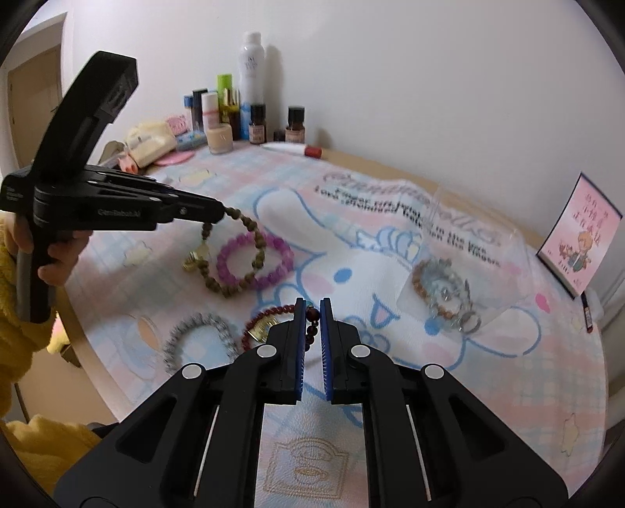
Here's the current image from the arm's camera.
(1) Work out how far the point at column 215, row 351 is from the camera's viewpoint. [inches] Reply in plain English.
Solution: The picture puts the point at column 215, row 351 at a depth of 5.7 in.
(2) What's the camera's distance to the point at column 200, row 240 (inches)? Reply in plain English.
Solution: From where the picture was taken, the point at column 200, row 240 is about 8.9 in away.
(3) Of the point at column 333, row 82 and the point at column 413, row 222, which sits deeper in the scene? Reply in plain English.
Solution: Of the point at column 333, row 82 and the point at column 413, row 222, the one farther from the camera is the point at column 333, row 82.
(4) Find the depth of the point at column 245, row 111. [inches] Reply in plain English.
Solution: From where the picture was taken, the point at column 245, row 111 is about 16.6 in away.
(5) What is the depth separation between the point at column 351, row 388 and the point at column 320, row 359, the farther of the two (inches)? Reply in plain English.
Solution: From the camera, the point at column 320, row 359 is more distant than the point at column 351, row 388 by 3.2 in.
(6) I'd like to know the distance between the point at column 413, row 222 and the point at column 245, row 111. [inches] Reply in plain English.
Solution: The point at column 413, row 222 and the point at column 245, row 111 are 15.3 in apart.
